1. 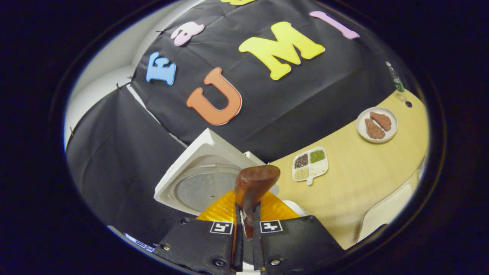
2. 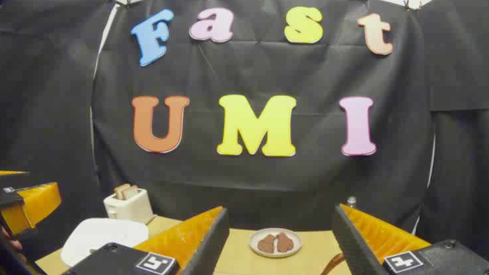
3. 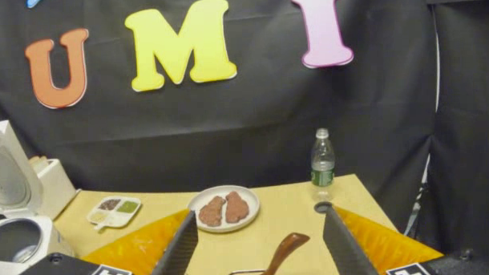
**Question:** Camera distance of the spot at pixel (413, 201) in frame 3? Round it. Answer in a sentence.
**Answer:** The spot at pixel (413, 201) in frame 3 sits 94 centimeters from the camera.

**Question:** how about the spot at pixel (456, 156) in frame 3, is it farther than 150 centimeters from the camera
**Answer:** no

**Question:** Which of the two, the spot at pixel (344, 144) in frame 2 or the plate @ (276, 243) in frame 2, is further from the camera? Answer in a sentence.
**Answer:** Of the spot at pixel (344, 144) in frame 2 and the plate @ (276, 243) in frame 2, the more distant from the viewpoint is the spot at pixel (344, 144) in frame 2.

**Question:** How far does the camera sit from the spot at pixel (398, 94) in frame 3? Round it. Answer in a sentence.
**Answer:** The z-distance from the camera to the spot at pixel (398, 94) in frame 3 is 80 centimeters.

